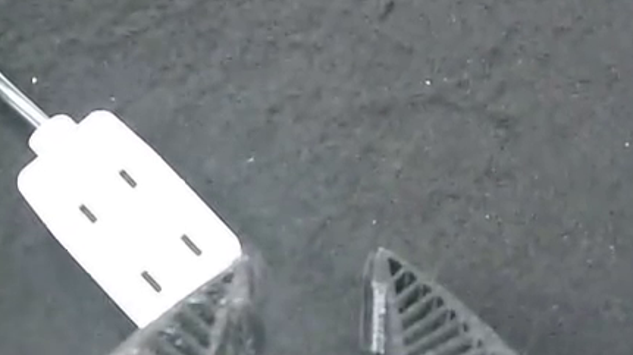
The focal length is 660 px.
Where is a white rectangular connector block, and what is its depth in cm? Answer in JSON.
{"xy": [118, 209], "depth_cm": 15.6}
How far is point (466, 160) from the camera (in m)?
0.182
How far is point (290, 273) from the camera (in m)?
0.173
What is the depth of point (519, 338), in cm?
17.5
